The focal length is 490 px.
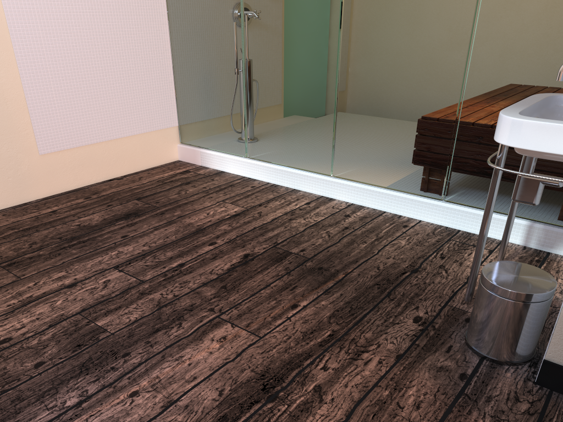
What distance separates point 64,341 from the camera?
1.68 m

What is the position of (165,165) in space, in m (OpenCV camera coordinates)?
(-0.86, -0.48, 3.60)

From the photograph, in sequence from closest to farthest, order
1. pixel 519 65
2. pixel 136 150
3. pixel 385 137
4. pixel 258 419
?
pixel 258 419, pixel 519 65, pixel 385 137, pixel 136 150

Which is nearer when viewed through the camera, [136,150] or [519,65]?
[519,65]

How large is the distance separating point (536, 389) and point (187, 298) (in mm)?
1248

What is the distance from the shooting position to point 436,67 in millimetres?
2346

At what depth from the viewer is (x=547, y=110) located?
5.89 ft

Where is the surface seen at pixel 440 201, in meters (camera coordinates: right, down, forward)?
(0.84, -0.15, 2.56)

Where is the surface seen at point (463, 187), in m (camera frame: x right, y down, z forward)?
(0.92, -0.22, 2.47)

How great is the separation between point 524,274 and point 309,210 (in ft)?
4.64

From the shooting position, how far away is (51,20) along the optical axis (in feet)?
8.93

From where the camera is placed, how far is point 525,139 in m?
1.40

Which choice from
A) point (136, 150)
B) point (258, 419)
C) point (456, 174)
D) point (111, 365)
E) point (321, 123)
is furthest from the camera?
point (136, 150)

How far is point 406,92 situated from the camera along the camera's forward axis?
2477mm

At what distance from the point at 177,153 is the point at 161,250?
61.8 inches

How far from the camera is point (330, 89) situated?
274 cm

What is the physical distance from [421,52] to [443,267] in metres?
1.05

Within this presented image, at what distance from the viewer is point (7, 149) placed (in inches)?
107

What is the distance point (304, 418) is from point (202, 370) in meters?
0.37

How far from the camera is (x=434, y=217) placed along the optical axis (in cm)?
260

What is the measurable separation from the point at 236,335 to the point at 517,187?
1138 mm

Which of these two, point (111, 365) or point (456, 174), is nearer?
point (111, 365)

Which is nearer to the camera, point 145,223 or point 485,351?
point 485,351
